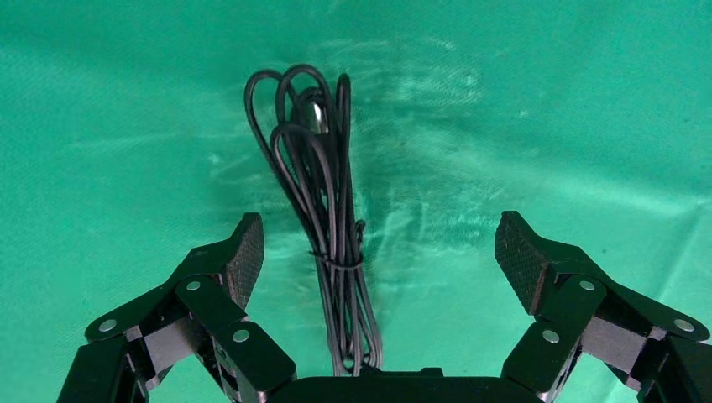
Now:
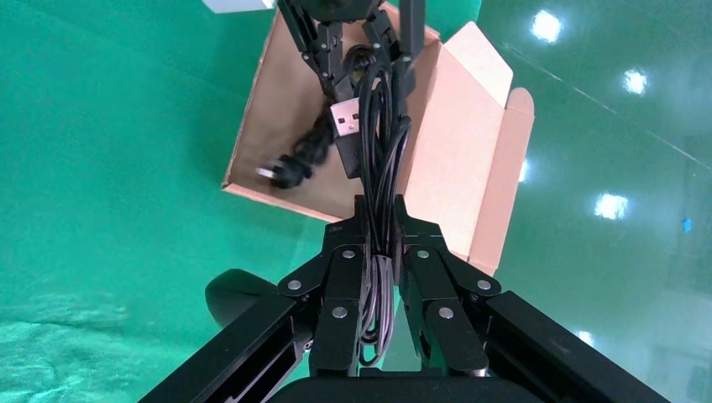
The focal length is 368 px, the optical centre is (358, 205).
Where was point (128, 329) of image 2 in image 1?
[481, 125]
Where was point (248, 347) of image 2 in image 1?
on the gripper
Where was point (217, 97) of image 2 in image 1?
out of view
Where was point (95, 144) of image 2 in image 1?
out of view
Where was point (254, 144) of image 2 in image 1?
out of view
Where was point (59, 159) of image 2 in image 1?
out of view
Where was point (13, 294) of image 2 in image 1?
[282, 38]
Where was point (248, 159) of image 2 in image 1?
out of view
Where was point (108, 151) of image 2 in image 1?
out of view
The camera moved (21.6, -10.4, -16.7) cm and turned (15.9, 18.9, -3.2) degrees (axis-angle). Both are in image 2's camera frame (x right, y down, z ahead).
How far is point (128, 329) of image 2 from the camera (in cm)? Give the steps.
In image 1: (481, 125)
Lens distortion: small
Without the rotation = (481, 125) rotated by (-15.9, -18.9, 3.2) degrees = (355, 234)
Parallax in x = 355 - 128 = 227 px
Pixels from centre = 355 - 358 = -3 px
Depth = (focal length × move right - pixels from centre × move ahead) / parallax = (368 × 21.6 - (-3) × (-16.7)) / 227 = (7948.8 - 50.1) / 227 = 7898.7 / 227 = 34.8 cm
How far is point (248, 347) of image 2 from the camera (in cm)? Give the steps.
In image 1: it moves with the camera, so can't triangulate
Depth ≈ 8.1 cm
